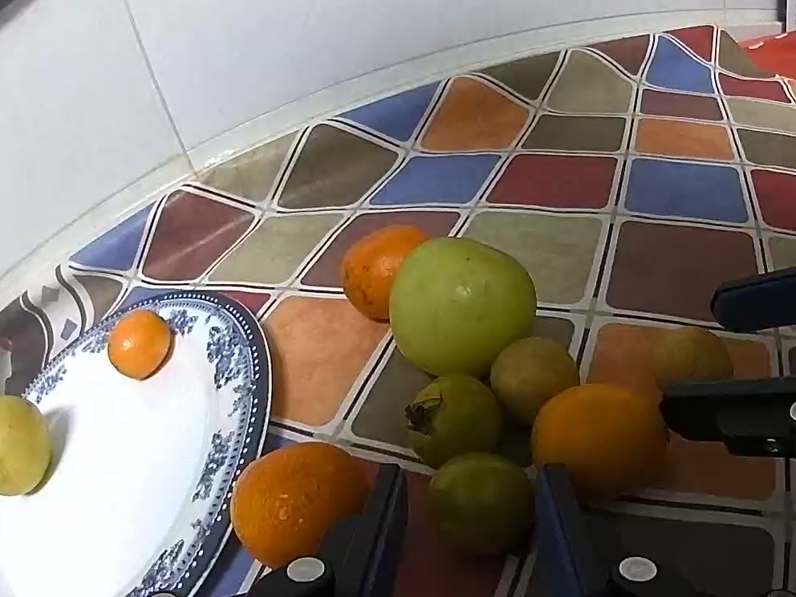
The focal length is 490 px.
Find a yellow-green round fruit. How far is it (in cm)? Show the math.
Position in the image: (531, 370)
Edges: (501, 401), (564, 346)
Apparent span = sqrt((564 - 501)^2 + (401 - 346)^2) = 84 px
Real span ≈ 2.6 cm
Distance = focal length * real span / apparent span = 490 * 2.6 / 84 = 15.2 cm
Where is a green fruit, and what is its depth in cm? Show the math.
Position in the image: (460, 298)
Edges: (389, 302), (534, 311)
Apparent span = sqrt((534 - 389)^2 + (311 - 302)^2) = 145 px
Real span ≈ 4.7 cm
Distance = focal length * real span / apparent span = 490 * 4.7 / 145 = 15.9 cm
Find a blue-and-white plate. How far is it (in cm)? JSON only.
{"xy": [125, 518], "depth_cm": 15.3}
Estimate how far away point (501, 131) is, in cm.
33.7
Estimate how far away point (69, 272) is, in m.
0.252
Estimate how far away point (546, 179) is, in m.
0.274
